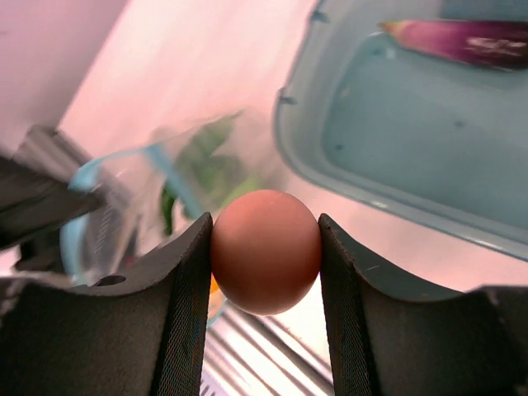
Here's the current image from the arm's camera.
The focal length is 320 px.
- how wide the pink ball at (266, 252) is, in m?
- Best guess: 0.044m.
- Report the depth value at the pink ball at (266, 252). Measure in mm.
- The depth is 119mm.
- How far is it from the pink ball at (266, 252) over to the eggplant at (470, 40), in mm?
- My estimate is 355mm.
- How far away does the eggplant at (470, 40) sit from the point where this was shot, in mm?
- 334mm.
